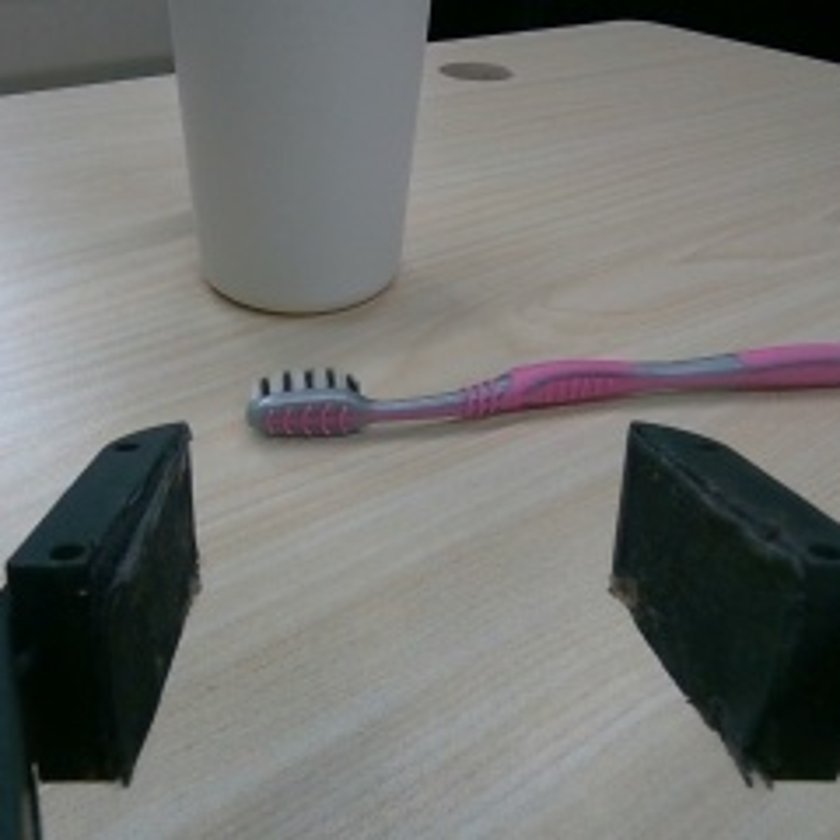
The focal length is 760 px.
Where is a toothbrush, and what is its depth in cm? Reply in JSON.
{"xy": [313, 407], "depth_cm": 19.4}
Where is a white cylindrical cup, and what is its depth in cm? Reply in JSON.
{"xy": [299, 68], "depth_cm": 19.4}
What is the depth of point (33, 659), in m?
0.07
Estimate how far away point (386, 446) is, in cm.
19.5
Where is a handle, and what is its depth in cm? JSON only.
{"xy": [792, 365], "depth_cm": 21.5}
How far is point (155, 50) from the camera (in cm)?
155.6
